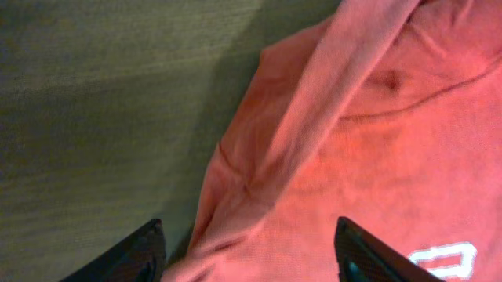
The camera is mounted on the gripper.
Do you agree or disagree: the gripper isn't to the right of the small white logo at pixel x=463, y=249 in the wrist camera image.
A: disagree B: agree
B
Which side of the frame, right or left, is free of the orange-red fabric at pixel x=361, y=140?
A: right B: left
B
